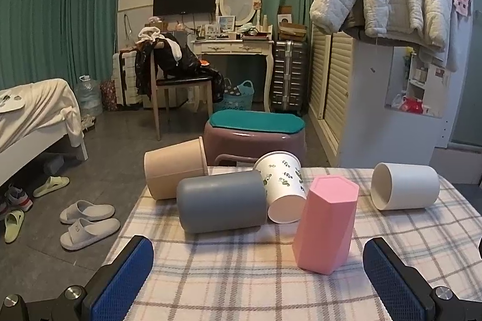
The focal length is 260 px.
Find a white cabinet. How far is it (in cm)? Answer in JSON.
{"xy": [387, 113], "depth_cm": 118.2}
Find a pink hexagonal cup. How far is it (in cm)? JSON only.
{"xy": [325, 224], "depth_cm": 23.4}
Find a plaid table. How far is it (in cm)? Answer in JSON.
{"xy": [250, 317], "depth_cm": 21.2}
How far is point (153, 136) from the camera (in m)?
1.898
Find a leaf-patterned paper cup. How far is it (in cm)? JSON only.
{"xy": [283, 184], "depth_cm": 32.0}
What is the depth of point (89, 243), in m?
0.860
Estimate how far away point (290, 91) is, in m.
2.302
